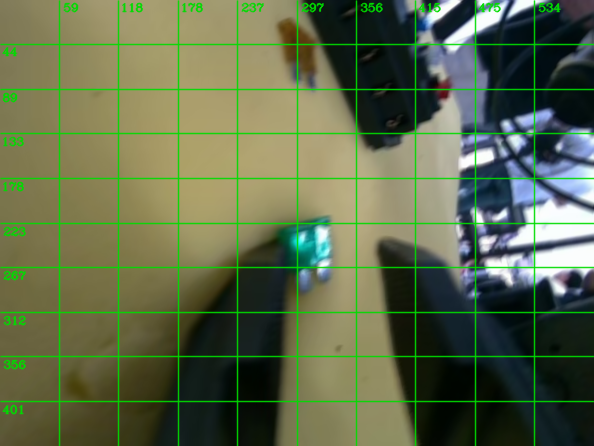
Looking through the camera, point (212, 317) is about 69 millimetres away.
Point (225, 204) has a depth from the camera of 87 millimetres.
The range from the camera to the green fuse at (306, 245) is 96 millimetres.
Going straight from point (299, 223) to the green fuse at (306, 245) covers 8 millimetres.
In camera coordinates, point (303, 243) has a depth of 96 millimetres.
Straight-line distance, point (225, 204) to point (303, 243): 22 millimetres.
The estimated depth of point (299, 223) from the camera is 101 millimetres.
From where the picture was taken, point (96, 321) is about 61 millimetres away.
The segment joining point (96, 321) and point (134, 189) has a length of 24 millimetres.
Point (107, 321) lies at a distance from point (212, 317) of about 18 millimetres.
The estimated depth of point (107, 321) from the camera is 62 millimetres.
